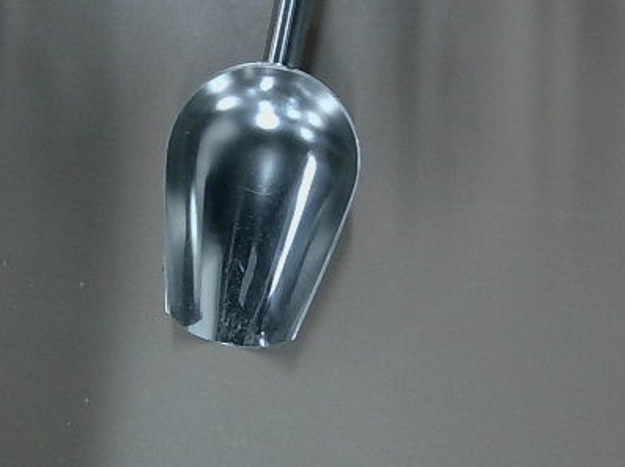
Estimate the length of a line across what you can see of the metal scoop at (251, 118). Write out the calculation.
Physical size ~ 8.6 cm
Opposite edges: (178, 116), (351, 123)
Size in the image = sqrt((351 - 178)**2 + (123 - 116)**2) = 173 px
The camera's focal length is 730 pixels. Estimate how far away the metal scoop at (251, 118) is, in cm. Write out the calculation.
Distance = focal length * physical size / size in the image = 730 * 8.6 / 173 = 36.3 cm
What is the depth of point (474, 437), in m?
0.404
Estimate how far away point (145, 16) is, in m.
0.402
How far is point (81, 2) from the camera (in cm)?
40.2
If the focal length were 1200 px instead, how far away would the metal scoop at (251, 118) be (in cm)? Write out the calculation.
Distance = focal length * physical size / size in the image = 1200 * 8.6 / 173 = 59.7 cm
